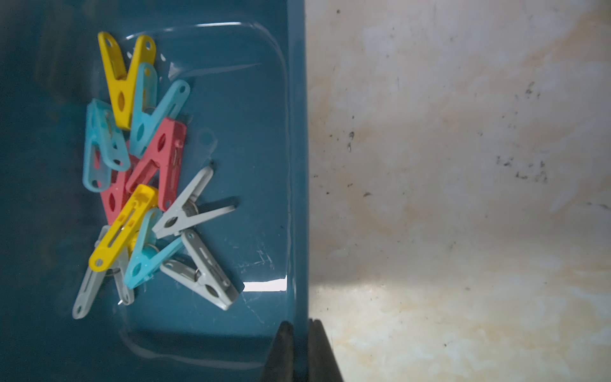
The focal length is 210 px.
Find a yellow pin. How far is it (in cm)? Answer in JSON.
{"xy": [117, 237], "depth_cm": 14.3}
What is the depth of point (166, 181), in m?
0.140
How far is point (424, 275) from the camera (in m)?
0.136
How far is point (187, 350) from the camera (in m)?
0.163
